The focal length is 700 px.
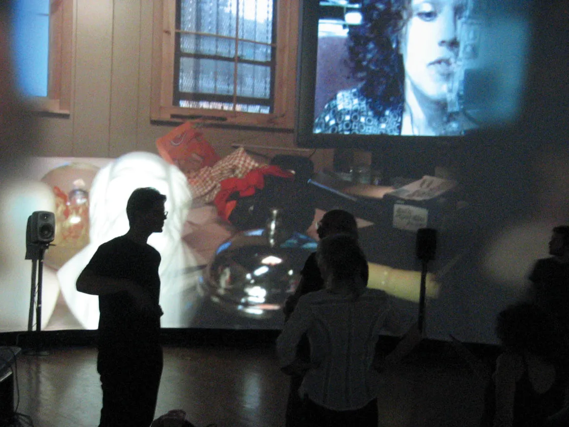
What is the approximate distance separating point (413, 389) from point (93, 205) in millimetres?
3248

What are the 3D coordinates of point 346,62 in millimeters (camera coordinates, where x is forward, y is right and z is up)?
(6760, 593, 1443)

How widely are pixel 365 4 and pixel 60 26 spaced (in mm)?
2861

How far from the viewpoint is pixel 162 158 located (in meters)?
6.64

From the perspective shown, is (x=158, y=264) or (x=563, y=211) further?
(x=563, y=211)

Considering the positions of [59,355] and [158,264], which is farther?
[59,355]

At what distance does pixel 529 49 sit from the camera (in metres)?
6.61

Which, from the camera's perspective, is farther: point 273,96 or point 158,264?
point 273,96

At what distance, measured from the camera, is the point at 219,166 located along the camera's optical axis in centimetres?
682

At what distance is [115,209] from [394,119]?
9.07 feet

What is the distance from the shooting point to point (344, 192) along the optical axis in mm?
6885

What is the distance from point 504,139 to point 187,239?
3.10m

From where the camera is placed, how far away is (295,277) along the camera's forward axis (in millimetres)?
6777

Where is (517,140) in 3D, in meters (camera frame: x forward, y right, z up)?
(6.64, 2.16, 0.67)

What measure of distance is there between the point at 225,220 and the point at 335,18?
2.21m

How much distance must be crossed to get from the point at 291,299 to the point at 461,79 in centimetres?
440

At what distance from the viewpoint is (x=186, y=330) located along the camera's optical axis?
6.87 m

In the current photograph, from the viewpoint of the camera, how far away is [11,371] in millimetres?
3350

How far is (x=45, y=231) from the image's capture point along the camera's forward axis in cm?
585

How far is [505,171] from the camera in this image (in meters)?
6.66

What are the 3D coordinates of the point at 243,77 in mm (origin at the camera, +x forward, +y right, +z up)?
(6777, -401, 1311)
